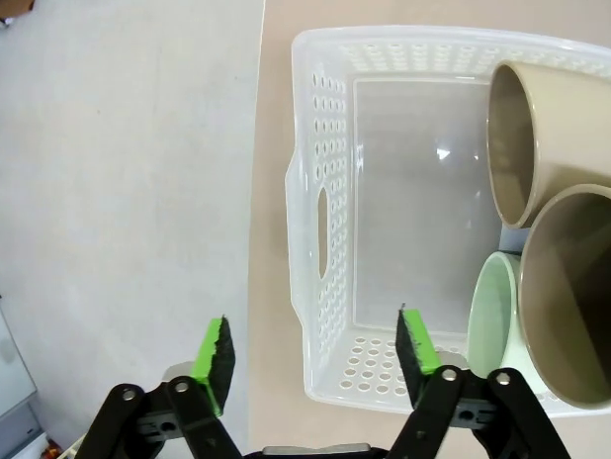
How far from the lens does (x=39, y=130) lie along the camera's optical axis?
1.553m

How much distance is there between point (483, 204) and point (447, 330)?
100 mm

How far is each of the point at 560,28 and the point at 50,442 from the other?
17.567 feet

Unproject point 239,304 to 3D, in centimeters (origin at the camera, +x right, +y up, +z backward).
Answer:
(-25.8, -29.2, -137.0)

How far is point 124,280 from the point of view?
1580 millimetres

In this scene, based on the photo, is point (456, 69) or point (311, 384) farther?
point (311, 384)

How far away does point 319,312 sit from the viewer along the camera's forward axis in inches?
9.18

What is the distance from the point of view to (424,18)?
195 mm

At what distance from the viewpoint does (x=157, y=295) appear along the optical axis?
4.985ft

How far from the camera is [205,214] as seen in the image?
50.90 inches

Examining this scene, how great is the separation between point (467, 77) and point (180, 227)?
130.5cm

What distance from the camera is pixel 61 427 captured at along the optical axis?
272.3 centimetres

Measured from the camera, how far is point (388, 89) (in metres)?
0.218

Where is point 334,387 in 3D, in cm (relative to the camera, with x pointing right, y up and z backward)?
(2.0, -10.7, -22.7)

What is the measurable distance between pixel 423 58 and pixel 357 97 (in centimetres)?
5.6

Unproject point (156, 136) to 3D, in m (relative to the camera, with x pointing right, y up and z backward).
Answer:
(-0.578, 0.364, -1.281)

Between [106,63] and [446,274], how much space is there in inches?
63.90

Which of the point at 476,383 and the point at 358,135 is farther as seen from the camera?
the point at 358,135

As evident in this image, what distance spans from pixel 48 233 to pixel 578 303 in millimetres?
2297

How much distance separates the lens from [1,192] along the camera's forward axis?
1.856m

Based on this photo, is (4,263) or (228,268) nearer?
(228,268)

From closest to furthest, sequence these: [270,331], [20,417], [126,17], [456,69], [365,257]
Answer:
[456,69] → [365,257] → [270,331] → [126,17] → [20,417]

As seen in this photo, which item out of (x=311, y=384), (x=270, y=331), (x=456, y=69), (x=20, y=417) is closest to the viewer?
(x=456, y=69)
